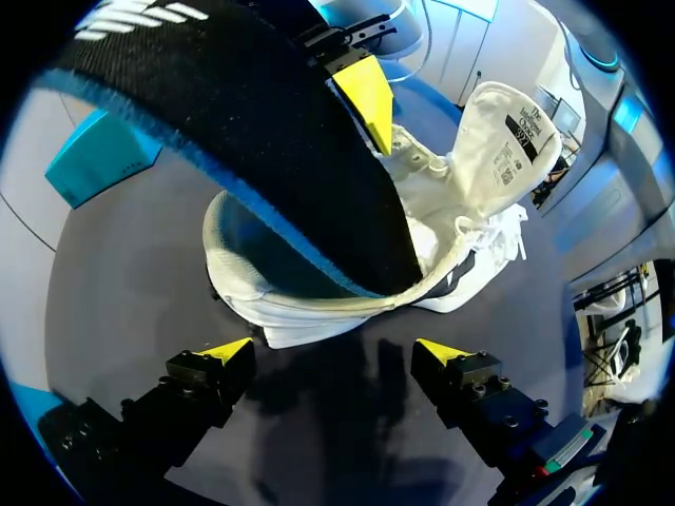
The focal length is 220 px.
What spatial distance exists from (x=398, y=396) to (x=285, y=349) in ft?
0.34

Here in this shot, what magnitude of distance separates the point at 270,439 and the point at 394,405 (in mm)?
108

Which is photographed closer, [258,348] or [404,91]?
[258,348]

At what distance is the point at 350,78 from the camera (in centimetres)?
6.4

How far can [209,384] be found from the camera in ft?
0.20

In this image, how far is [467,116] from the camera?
0.11 m

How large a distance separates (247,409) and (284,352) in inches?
2.45

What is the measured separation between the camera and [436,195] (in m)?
0.15

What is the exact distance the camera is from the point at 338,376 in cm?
16.2

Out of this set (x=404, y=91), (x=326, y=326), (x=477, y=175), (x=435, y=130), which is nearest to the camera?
(x=477, y=175)

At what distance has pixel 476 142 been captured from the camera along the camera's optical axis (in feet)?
0.36

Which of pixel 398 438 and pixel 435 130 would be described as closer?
pixel 398 438

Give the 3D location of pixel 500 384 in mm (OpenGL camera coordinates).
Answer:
(59, -45, -53)

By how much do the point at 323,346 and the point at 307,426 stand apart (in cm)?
7.2

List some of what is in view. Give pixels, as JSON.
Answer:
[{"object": "insole", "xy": [264, 137]}, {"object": "shoe", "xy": [442, 254]}]

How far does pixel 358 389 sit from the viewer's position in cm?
15.8

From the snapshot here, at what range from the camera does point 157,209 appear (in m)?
0.22

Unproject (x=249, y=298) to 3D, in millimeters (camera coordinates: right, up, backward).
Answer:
(-41, -19, -99)
